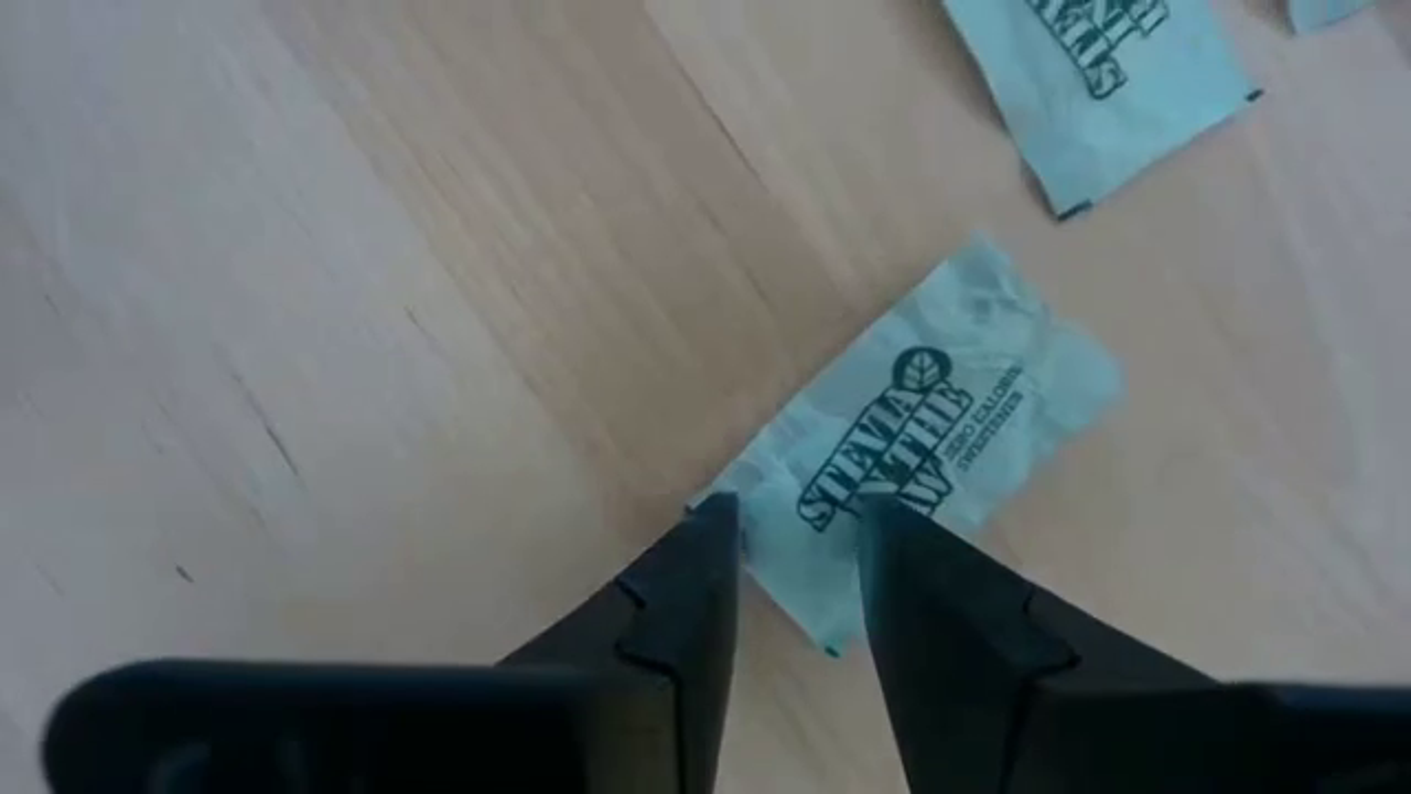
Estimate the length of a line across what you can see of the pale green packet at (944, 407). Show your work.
Actual size ≈ 6.3 cm
Edge pixels: (760, 585), (1048, 308)
Size in the image = √((1048 − 760)² + (585 − 308)²) = 400 px
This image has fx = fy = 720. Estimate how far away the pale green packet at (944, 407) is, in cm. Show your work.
Depth = focal length × actual size / size in the image = 720 × 6.3 / 400 = 11.3 cm
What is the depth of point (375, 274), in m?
0.108
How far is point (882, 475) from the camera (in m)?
0.112
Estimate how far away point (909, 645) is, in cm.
8.0
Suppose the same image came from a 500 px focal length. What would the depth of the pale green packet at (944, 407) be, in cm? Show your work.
Depth = focal length × actual size / size in the image = 500 × 6.3 / 400 = 7.9 cm
